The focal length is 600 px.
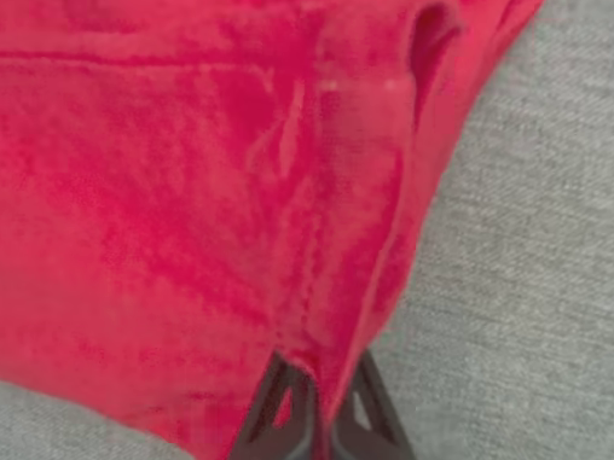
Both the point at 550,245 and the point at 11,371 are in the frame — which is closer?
the point at 550,245

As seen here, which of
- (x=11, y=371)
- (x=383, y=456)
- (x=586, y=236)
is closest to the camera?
(x=383, y=456)

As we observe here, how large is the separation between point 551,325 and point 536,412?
1.7 centimetres

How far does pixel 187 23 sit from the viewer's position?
11.7 cm

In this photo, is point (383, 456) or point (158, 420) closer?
point (383, 456)

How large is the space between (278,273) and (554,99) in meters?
0.059

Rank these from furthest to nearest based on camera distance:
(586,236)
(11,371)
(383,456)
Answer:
(11,371), (586,236), (383,456)

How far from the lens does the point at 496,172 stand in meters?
0.113

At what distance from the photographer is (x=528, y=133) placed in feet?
0.368

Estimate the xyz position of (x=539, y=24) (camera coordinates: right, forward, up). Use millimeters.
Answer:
(42, 113, 37)

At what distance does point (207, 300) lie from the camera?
11.8 centimetres

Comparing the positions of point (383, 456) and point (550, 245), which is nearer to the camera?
point (383, 456)

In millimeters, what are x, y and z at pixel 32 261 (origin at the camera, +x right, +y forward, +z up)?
(-59, 127, -7)

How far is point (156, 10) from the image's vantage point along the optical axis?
0.399 ft

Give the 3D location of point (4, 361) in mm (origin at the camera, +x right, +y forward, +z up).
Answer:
(-69, 131, -30)

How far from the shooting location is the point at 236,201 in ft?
0.372

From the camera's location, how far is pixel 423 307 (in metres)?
0.116

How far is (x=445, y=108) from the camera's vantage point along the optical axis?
0.355 feet

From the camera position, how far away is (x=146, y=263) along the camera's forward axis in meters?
0.121

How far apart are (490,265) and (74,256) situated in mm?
85

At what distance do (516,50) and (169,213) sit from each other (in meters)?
0.072
